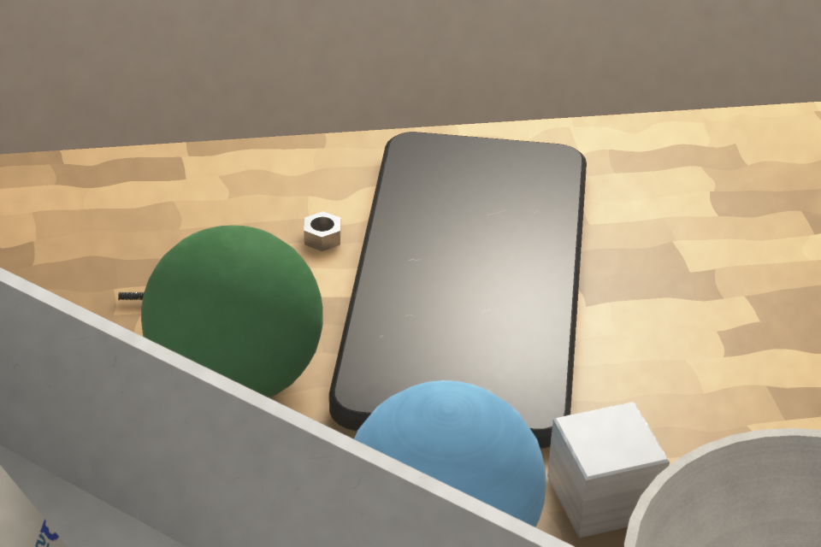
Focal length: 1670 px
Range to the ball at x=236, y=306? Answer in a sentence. From the viewpoint of this photo, the ball at x=236, y=306 is 495 mm away.
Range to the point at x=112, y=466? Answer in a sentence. From the viewpoint of this photo, the point at x=112, y=466 is 482 mm away.
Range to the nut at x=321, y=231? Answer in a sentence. From the viewpoint of this photo, the nut at x=321, y=231 is 603 mm away.
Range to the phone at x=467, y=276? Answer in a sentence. From the viewpoint of this photo, the phone at x=467, y=276 is 572 mm away.
